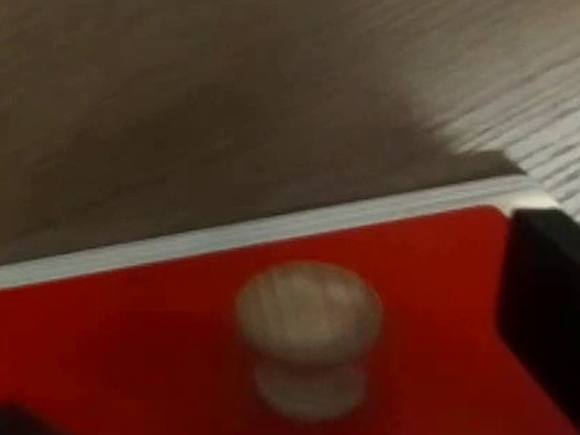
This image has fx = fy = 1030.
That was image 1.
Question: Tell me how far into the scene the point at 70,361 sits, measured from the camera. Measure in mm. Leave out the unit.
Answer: 186

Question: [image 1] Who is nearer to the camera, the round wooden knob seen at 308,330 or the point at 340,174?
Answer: round wooden knob seen at 308,330

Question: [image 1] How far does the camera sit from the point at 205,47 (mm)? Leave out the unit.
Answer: 208

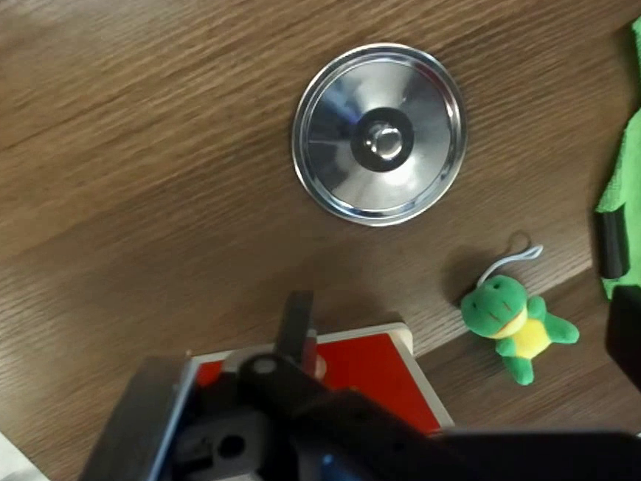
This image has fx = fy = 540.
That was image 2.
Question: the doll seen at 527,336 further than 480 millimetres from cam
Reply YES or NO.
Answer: NO

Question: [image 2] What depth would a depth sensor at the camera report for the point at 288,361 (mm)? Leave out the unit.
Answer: 119

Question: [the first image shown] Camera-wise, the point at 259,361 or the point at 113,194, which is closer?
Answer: point at 259,361

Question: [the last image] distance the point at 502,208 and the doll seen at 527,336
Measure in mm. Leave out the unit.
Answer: 78

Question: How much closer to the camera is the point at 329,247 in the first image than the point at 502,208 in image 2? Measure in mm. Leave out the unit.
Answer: 95

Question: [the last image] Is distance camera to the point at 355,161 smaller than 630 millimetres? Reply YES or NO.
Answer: YES

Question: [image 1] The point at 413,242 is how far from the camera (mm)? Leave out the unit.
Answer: 223

